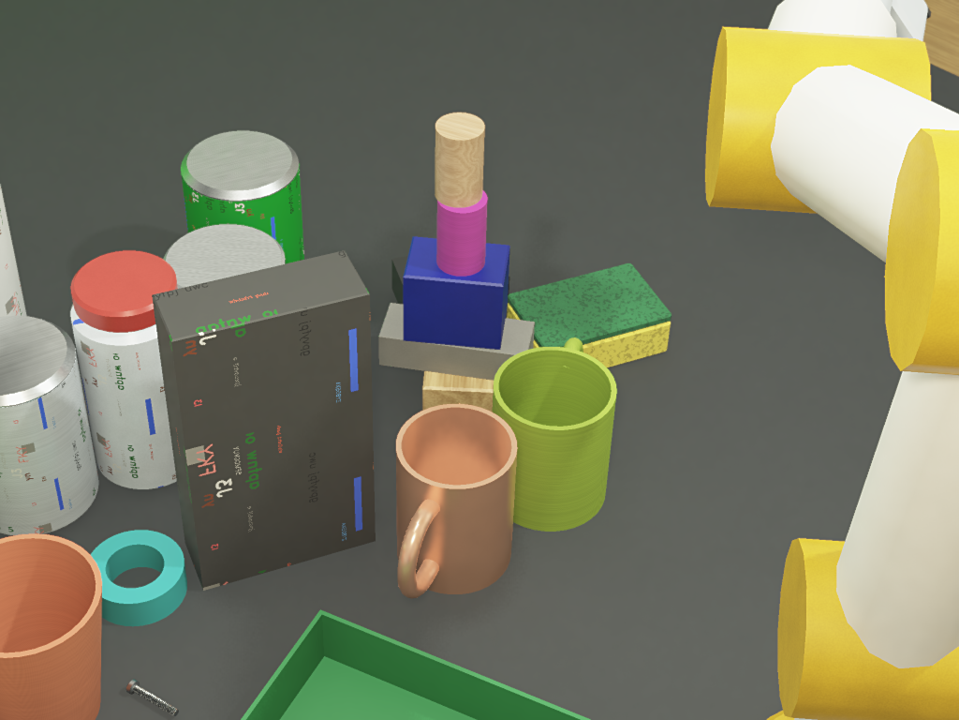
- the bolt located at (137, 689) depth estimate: 87 centimeters.
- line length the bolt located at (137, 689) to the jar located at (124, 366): 17 centimeters.
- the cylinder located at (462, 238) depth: 97 centimeters.
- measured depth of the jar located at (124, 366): 92 centimeters.
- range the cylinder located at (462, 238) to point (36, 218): 37 centimeters.
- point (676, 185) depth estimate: 123 centimeters.
